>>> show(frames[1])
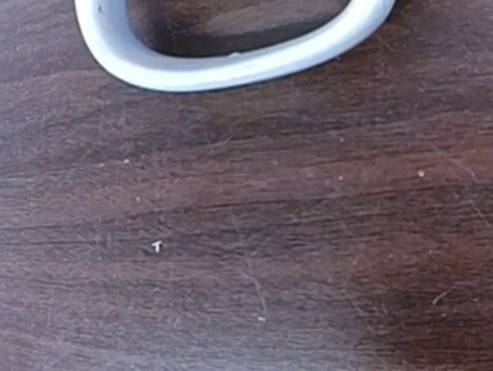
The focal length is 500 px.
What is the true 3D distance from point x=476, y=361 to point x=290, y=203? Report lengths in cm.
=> Around 6.2cm.
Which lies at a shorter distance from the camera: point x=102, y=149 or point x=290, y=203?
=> Point x=290, y=203.
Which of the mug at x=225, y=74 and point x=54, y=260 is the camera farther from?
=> Point x=54, y=260.
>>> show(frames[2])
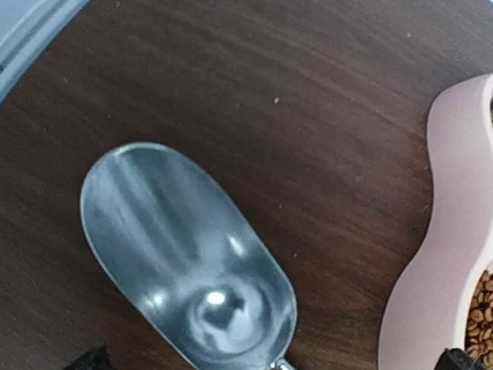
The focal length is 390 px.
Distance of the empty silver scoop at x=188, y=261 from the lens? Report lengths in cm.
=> Around 14.6cm.
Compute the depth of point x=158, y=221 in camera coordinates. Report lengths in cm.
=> Around 14.2cm.
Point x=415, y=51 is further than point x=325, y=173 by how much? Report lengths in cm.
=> Around 6.8cm.
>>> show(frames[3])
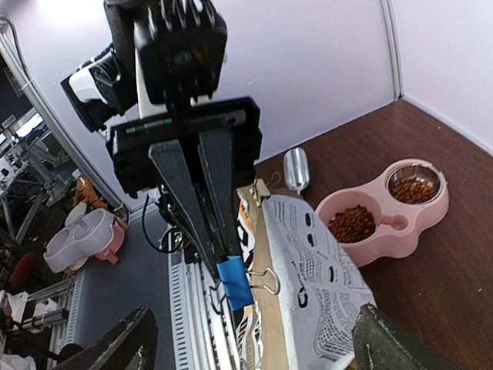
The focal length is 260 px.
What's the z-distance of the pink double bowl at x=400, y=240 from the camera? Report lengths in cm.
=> Around 38.2cm.
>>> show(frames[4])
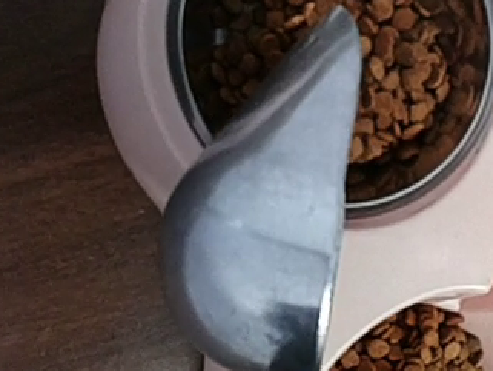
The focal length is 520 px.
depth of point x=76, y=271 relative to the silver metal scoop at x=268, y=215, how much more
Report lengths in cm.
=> Around 9.1cm.
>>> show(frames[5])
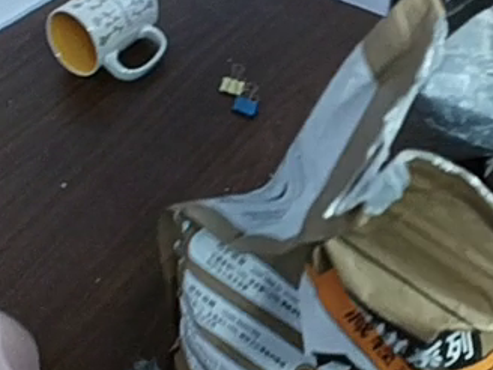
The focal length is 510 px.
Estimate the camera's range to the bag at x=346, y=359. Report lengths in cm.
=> Around 16.6cm.
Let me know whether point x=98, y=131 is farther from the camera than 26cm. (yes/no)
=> Yes.
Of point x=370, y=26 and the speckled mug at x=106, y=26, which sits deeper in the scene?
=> Point x=370, y=26.
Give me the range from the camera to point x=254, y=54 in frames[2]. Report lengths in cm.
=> Around 25.7cm.
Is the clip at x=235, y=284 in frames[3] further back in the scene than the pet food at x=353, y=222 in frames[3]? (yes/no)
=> No.
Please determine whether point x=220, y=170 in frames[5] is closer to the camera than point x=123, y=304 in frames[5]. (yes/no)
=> No.
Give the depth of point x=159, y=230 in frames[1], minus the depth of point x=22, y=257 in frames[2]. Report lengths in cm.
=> -3.3cm.
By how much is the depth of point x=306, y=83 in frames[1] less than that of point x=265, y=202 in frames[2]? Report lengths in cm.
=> 9.5cm.
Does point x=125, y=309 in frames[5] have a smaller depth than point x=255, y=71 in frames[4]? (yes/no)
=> No.
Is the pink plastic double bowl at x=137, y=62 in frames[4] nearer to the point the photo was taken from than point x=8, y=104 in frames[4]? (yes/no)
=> Yes.
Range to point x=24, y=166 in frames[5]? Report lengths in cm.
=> Around 48.8cm.
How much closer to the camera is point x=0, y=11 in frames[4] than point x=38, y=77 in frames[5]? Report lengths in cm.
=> 40.4cm.
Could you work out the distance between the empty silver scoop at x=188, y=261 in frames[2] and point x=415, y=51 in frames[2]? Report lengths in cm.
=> Around 27.7cm.
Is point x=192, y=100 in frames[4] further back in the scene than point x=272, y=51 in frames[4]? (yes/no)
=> No.
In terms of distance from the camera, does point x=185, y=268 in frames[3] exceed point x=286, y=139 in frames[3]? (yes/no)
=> No.
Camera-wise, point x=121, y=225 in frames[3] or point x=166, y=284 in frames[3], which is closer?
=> Point x=166, y=284 in frames[3].
